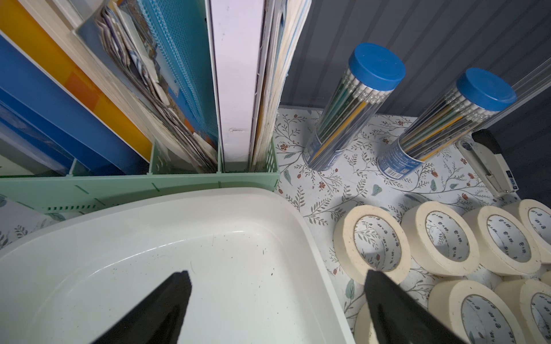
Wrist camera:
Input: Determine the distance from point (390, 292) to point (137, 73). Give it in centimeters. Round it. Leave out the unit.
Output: 22
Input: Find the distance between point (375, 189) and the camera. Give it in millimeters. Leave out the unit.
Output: 392
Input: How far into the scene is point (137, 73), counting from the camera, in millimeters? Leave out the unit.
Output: 161
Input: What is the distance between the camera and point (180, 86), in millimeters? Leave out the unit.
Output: 212
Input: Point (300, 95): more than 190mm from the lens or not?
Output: Yes.
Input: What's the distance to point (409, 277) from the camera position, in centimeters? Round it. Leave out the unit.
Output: 32
